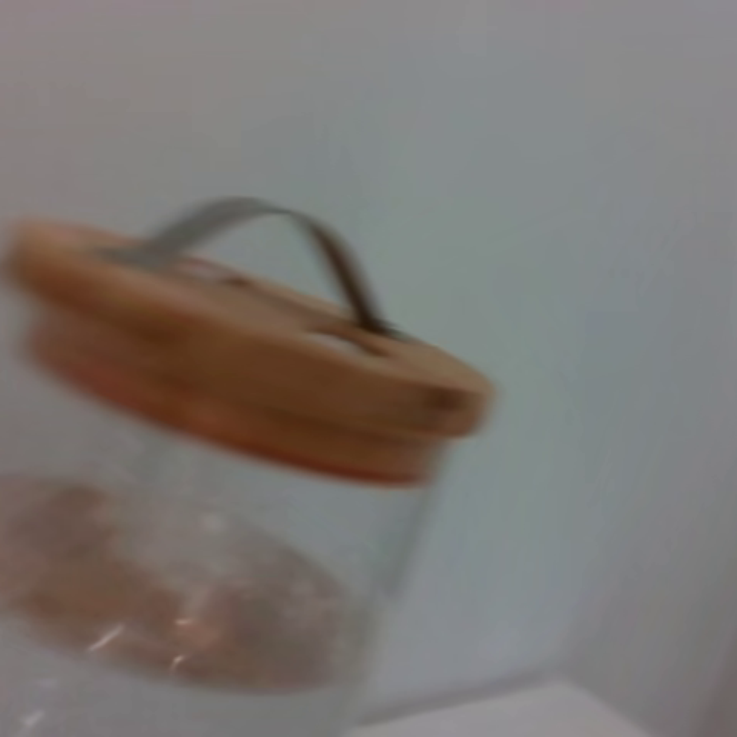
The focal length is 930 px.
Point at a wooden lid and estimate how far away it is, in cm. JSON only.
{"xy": [237, 360], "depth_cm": 21.8}
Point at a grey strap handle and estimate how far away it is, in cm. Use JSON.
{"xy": [212, 218], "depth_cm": 43.1}
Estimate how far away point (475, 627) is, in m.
0.75
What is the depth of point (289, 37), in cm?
42.9
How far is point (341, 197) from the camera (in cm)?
48.5
